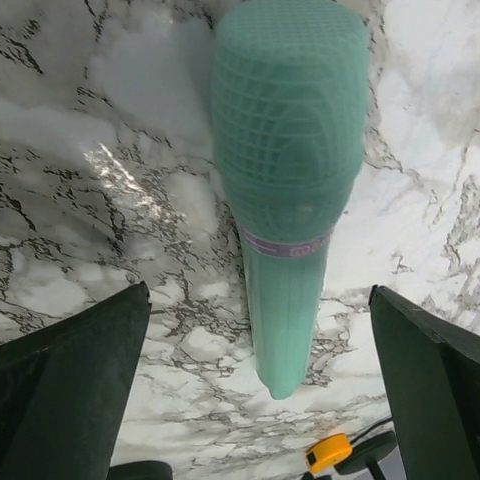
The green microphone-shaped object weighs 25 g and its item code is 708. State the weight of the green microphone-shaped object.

The green microphone-shaped object weighs 25 g.

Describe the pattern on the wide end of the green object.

The wide end has a grid-like mesh pattern.

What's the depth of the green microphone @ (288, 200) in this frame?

approximately 108 millimetres

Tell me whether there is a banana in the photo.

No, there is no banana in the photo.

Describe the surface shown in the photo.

It is a white and grey surface with dark, marble-like veins.

